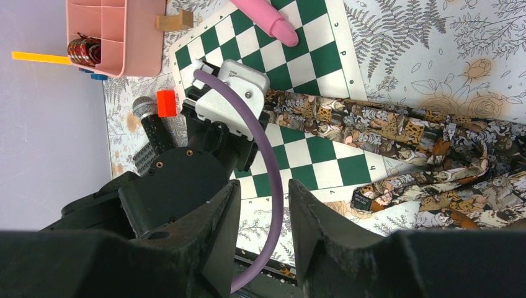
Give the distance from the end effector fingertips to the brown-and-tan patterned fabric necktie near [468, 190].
22.8 centimeters
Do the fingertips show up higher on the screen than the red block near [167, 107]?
No
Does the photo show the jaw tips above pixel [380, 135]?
No
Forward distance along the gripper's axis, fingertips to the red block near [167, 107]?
31.5 centimeters
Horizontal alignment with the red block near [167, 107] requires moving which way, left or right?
Left
